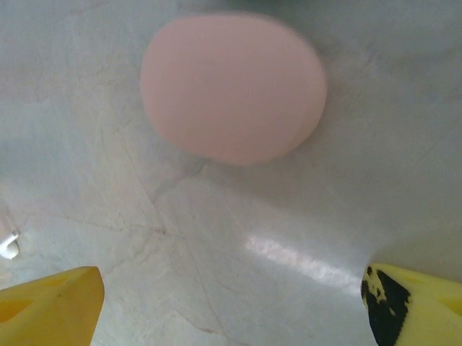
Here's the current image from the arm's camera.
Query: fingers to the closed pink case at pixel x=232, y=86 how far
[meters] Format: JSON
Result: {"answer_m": 0.06}
